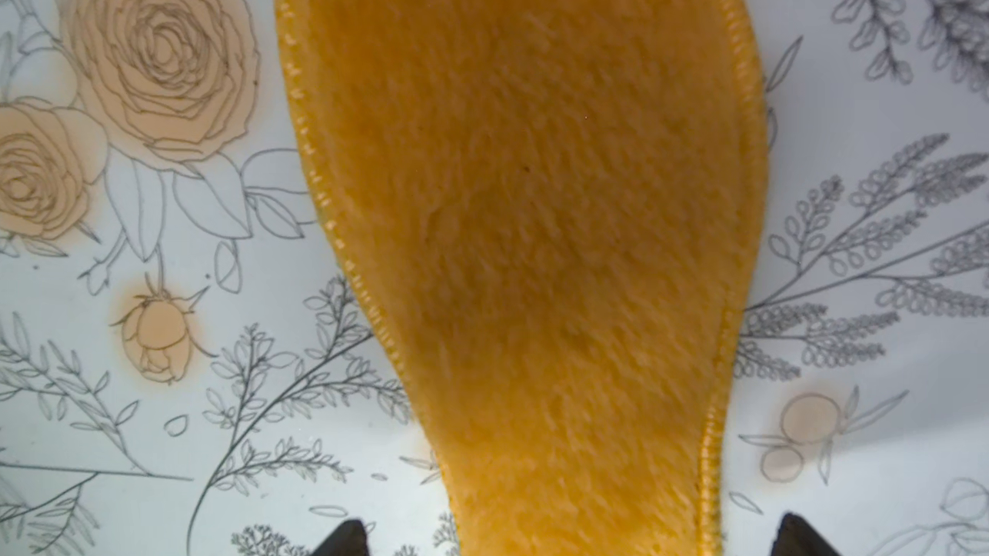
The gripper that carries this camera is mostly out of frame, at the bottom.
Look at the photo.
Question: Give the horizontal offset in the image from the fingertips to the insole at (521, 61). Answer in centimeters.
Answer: left: 0.9 cm

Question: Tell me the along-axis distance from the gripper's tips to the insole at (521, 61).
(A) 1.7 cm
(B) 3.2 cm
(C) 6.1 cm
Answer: B

